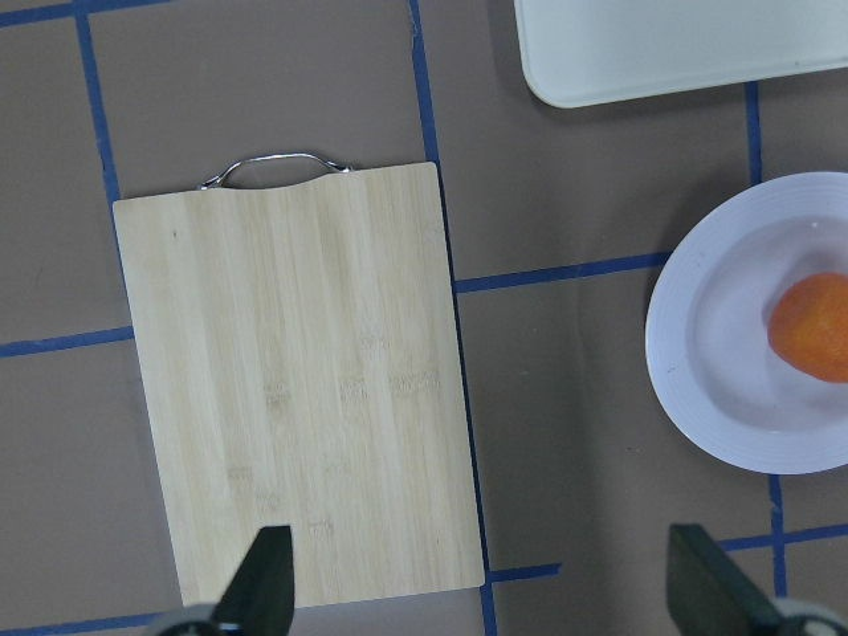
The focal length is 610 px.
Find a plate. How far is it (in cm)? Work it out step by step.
Position in the image: (758, 414)
Edge pixels: (746, 191), (746, 468)
Size in pixels = 468 − 191 = 277 px
True size ≈ 20.5 cm
Depth = focal length × true size / size in pixels = 610 × 20.5 / 277 = 45.1 cm
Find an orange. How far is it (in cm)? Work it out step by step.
Position in the image: (808, 323)
Edge pixels: (807, 277), (807, 372)
Size in pixels = 372 − 277 = 95 px
True size ≈ 7.0 cm
Depth = focal length × true size / size in pixels = 610 × 7.0 / 95 = 44.9 cm
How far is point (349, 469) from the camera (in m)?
0.485
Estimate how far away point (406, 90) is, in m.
0.455
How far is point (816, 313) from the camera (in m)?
0.433
